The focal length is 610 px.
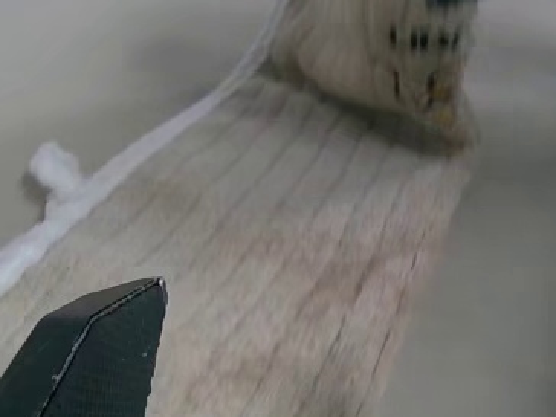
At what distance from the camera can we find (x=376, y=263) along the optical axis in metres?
0.197

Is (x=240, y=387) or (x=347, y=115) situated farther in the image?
(x=347, y=115)

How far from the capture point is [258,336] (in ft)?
0.539

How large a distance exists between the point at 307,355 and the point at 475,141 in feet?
0.508

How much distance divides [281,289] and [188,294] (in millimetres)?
28

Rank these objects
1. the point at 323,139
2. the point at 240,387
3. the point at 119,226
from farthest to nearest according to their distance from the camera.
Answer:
the point at 323,139 > the point at 119,226 > the point at 240,387

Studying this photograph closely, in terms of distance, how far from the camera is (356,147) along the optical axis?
0.251 meters

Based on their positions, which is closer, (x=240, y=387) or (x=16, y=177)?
(x=240, y=387)

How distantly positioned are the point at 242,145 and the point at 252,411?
0.385 feet

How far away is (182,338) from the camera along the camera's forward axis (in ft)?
0.524

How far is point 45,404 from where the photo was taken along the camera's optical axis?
0.062m

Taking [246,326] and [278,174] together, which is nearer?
[246,326]

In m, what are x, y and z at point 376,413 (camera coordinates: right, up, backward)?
(0.026, -0.054, -0.154)

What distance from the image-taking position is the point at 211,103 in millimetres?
261

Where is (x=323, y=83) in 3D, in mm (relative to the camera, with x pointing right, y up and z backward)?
(20, 55, -270)

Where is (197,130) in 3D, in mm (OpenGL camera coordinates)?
(-31, 30, -241)

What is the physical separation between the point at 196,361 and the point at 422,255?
0.091 meters

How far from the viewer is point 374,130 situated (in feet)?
0.864

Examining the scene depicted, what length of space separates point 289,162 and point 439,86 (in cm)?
6.9

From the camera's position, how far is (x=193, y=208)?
0.202 meters

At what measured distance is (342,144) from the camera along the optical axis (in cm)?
25.0

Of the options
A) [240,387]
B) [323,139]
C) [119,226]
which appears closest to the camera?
[240,387]

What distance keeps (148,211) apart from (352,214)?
70mm
